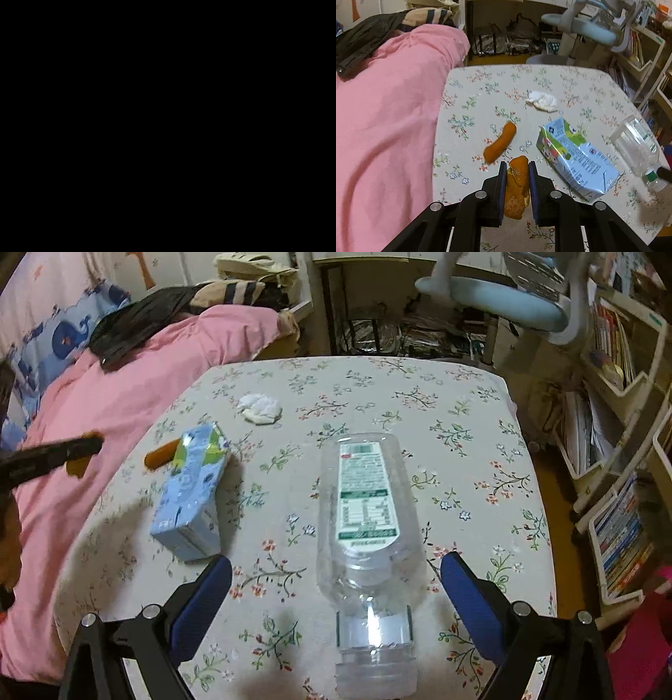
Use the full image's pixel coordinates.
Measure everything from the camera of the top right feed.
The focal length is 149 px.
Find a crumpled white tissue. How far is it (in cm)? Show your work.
Location: (543, 100)
Edges: (527, 96), (557, 106)
Apparent size = sqrt((557 - 527)^2 + (106 - 96)^2) = 32 px
Real size: about 6.2 cm
Distance = focal length * real size / apparent size = 149 * 6.2 / 32 = 28.9 cm
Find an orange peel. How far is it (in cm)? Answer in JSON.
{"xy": [516, 186], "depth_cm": 10.0}
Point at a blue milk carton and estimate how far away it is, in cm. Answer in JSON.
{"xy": [577, 160], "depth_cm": 18.2}
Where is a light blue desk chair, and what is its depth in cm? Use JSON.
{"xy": [596, 27], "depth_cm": 49.3}
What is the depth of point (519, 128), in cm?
24.9
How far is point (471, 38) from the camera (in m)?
1.107
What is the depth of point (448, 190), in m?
0.167
